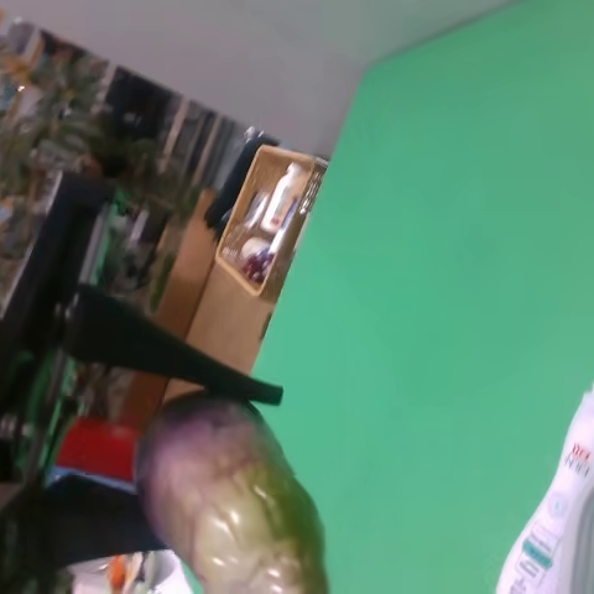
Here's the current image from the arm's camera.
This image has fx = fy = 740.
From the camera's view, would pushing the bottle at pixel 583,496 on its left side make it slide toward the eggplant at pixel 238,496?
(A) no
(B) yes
A
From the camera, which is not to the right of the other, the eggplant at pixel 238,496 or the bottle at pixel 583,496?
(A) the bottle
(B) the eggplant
B
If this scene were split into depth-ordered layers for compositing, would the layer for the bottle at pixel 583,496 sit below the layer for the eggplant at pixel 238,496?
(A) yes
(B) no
A
